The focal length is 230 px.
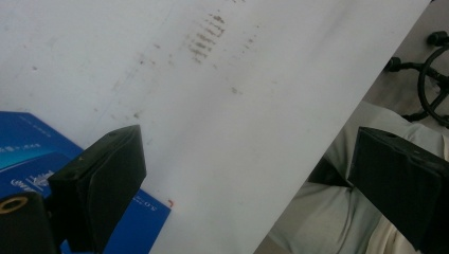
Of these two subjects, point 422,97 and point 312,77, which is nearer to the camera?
point 312,77

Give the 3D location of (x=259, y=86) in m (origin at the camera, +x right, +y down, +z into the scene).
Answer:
(0.051, -0.059, 0.333)

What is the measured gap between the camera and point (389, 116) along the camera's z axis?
47.6cm

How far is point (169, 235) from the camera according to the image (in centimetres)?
34.0

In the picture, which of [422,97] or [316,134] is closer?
[316,134]

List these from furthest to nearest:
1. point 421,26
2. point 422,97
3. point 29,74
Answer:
point 421,26
point 422,97
point 29,74

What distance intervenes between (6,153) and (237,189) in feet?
0.878

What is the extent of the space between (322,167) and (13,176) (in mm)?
586

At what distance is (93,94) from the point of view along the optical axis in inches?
12.76

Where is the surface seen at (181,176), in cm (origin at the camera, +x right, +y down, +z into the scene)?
(-6.3, 7.1, 33.5)

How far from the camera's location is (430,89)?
96.4 cm

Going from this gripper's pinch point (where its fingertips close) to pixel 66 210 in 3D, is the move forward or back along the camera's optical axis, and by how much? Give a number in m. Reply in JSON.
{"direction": "back", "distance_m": 0.054}

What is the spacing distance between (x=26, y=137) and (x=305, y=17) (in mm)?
392

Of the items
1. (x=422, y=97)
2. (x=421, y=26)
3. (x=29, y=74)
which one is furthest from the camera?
(x=421, y=26)

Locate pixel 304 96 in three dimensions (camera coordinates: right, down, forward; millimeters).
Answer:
(116, -44, 336)

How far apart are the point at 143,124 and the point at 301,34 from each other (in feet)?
0.859

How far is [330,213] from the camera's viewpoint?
0.488 m

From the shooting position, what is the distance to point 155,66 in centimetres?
32.5

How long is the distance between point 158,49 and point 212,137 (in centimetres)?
14.7

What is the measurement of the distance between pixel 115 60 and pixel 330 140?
33.3 centimetres

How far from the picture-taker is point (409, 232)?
69mm

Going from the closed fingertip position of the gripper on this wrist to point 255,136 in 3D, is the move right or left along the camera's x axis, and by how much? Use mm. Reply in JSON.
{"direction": "right", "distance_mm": 35}

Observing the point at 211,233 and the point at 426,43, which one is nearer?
the point at 211,233

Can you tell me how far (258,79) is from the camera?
0.332 metres

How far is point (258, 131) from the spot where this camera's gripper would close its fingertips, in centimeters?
22.6

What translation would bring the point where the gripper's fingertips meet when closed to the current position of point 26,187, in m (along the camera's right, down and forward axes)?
(-0.184, 0.046, 0.087)

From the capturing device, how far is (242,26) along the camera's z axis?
327mm
